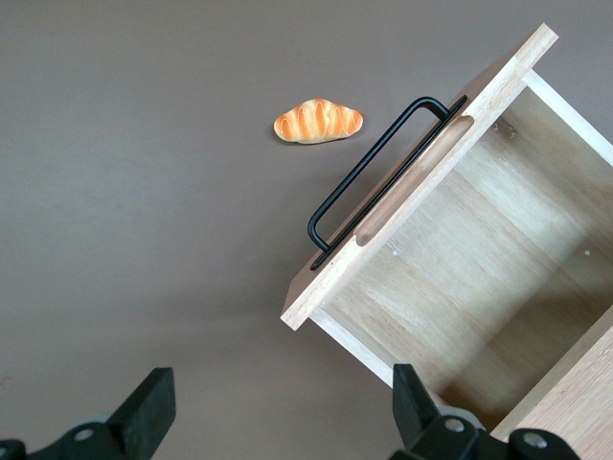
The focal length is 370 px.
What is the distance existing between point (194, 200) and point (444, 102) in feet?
1.385

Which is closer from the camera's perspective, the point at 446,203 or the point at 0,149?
the point at 446,203

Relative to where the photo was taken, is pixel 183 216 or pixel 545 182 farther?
pixel 183 216

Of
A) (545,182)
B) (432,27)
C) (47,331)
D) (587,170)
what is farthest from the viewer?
(47,331)

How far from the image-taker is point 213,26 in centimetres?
56.7

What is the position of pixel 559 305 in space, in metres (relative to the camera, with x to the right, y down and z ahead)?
(0.275, 0.076, 0.405)

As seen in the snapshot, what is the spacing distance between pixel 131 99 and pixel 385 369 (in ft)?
1.770

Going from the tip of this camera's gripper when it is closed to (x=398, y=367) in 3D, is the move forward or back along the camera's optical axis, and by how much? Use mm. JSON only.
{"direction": "back", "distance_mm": 21}

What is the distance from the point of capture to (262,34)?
568 millimetres

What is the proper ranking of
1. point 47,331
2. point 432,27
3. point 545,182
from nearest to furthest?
point 545,182
point 432,27
point 47,331

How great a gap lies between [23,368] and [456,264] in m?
0.693

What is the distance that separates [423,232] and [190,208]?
0.367m

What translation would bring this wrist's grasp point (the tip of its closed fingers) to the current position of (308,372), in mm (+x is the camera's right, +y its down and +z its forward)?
(11, 173, 449)

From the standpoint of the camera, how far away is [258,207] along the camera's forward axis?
59.0 centimetres

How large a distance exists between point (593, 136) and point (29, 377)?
0.833 m

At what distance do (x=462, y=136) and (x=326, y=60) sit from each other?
35.6cm

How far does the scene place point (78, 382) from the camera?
61.4 centimetres

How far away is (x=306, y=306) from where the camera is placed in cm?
28.9

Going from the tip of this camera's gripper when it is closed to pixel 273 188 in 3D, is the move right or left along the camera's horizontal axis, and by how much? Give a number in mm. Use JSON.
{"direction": "left", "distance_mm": 44}

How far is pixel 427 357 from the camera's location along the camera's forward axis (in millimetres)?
415

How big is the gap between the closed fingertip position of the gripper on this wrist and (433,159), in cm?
20.8

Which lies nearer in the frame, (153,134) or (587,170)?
(587,170)

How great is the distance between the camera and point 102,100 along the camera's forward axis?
576 mm

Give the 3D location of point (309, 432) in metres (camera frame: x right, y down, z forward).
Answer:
(0.001, 0.330, 0.620)

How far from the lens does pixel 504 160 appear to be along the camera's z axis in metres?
0.395

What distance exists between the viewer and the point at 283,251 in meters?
0.596

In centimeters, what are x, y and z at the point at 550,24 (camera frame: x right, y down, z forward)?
(37.1, -32.5, 56.9)
